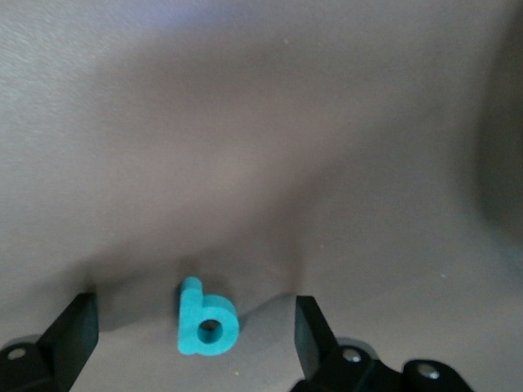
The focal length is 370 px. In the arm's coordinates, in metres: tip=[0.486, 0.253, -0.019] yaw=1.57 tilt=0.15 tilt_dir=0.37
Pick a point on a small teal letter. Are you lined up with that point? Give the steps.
Small teal letter: at (200, 309)
Going straight down, the gripper lands at: (199, 306)
Error right in the picture ≈ 0.001 m
Error up in the picture ≈ 0.011 m
Picture right, in the arm's axes = (cos(yaw), sin(yaw)) = (cos(1.57), sin(1.57)) = (0.001, 1.000)
Picture up, in the arm's axes = (-sin(yaw), cos(yaw)) = (-1.000, 0.001)
Move = error right × picture right + error up × picture up = 0.001 × (0.001, 1.000) + 0.011 × (-1.000, 0.001) = (-0.011, 0.001) m
Target = tip + move = (0.486, 0.253) + (-0.011, 0.001) = (0.475, 0.254) m
Distance to move = √((-0.011)² + 0.001²) = 0.011 m
Lined up (within 0.02 m)? 0.011 < 0.02, so yes
